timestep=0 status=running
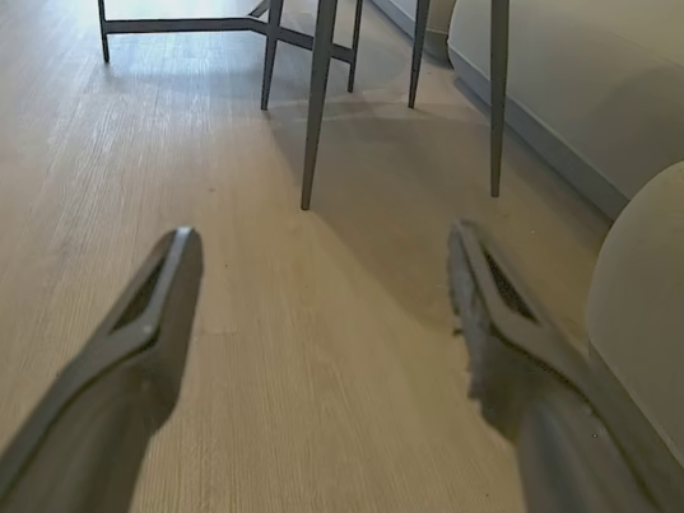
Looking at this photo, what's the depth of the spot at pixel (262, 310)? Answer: 91.3 centimetres.
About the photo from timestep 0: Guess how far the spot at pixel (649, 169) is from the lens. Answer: 99.0 centimetres.
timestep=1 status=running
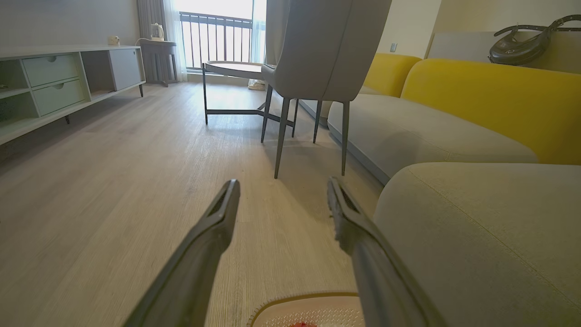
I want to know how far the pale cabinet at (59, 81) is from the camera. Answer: 127.7 centimetres.
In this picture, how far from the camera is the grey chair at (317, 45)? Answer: 88.5 centimetres.
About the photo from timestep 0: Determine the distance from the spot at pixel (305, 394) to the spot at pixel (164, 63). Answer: 129.0 centimetres.
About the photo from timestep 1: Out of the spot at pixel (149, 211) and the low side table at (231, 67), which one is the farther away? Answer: The low side table at (231, 67).
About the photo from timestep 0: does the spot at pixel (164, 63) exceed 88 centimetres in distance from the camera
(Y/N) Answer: Y.
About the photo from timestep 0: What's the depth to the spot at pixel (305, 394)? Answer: 79.2 centimetres.
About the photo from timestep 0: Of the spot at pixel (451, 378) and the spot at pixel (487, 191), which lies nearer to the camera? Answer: The spot at pixel (451, 378).
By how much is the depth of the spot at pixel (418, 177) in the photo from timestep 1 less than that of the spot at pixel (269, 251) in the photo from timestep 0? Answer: 44.2 centimetres.
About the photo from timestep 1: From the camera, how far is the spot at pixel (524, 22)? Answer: 150.4 centimetres.
